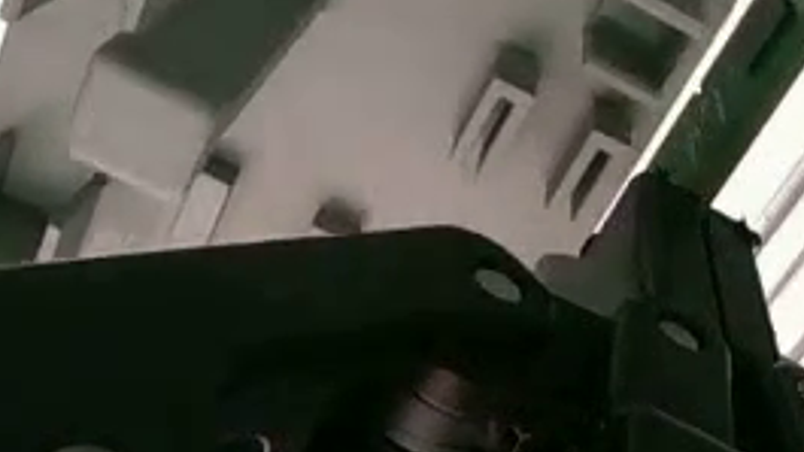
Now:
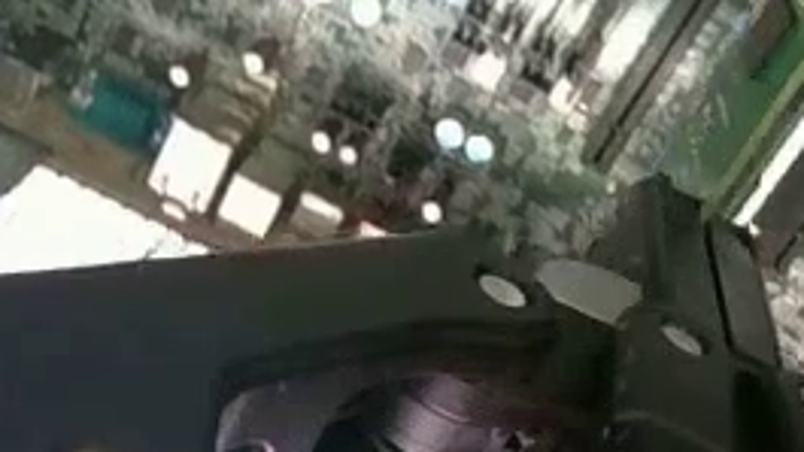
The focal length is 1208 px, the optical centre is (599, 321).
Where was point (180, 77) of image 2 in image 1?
out of view
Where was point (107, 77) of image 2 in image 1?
out of view
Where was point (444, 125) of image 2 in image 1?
out of view
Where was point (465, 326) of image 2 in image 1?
on the gripper
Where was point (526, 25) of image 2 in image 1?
out of view
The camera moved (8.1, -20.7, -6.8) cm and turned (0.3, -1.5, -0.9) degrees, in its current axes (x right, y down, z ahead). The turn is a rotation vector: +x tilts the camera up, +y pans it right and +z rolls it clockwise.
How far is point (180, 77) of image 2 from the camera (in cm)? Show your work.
In image 1: out of view, so can't triangulate
Estimated depth ≈ 33.0 cm
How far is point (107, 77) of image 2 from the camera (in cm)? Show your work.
In image 1: out of view, so can't triangulate
Estimated depth ≈ 34.2 cm
